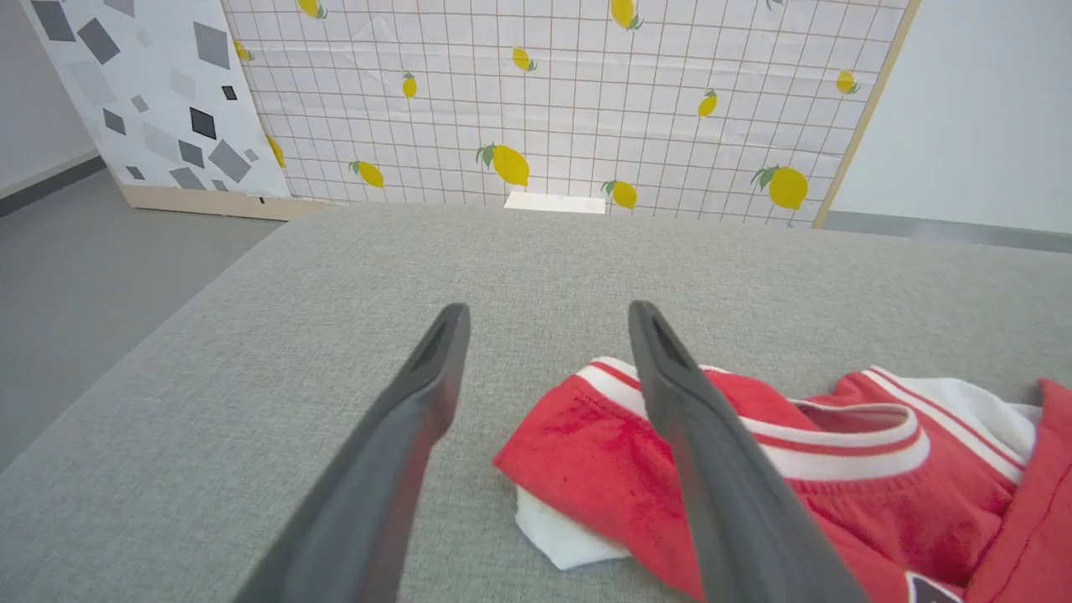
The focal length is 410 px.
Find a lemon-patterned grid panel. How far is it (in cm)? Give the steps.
Position in the image: (544, 101)
Edges: (258, 113), (869, 113)
Apparent size = 869 − 258 = 611 px
True size ≈ 125.5 cm
Distance from the camera = focal length × true size / apparent size = 410 × 125.5 / 611 = 84.2 cm
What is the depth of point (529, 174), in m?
0.91
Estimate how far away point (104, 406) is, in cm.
23.3
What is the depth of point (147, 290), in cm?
88.1
